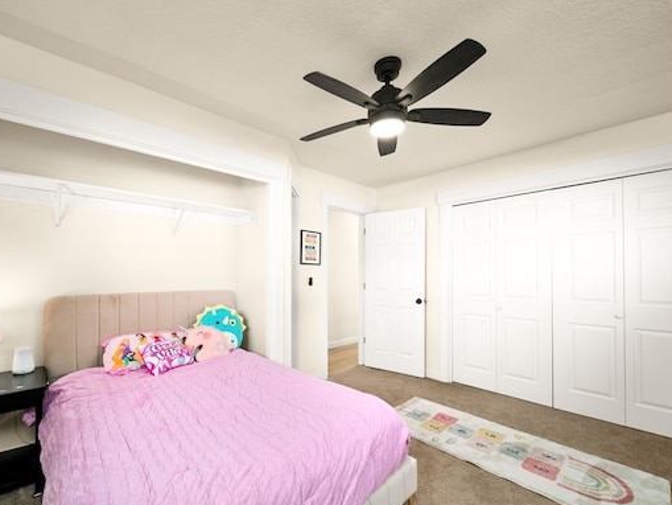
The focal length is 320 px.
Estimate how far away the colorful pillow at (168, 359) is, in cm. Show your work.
Opposite edges: (143, 365), (189, 349)
Physical size ≈ 34.8 cm
Apparent size = √((189 − 143)² + (365 − 349)²) = 49 px
Depth = focal length × physical size / apparent size = 320 × 34.8 / 49 = 227.3 cm
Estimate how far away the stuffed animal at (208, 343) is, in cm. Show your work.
Opposite edges: (184, 343), (231, 343)
Physical size ≈ 37.8 cm
Apparent size = 231 − 184 = 47 px
Depth = focal length × physical size / apparent size = 320 × 37.8 / 47 = 257.4 cm
